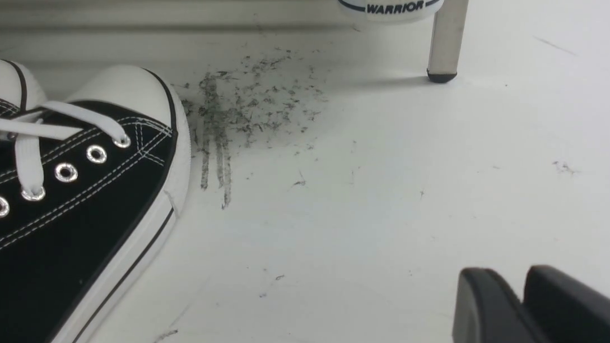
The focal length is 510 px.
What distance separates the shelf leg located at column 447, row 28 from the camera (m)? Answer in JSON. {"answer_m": 0.35}
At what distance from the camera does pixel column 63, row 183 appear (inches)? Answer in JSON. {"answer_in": 9}
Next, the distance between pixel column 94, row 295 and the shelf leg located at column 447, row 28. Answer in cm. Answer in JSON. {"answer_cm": 27}
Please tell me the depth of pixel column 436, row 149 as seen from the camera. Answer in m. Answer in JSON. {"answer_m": 0.33}
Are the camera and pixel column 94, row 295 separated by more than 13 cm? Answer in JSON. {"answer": true}
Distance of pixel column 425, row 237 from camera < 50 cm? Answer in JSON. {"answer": true}
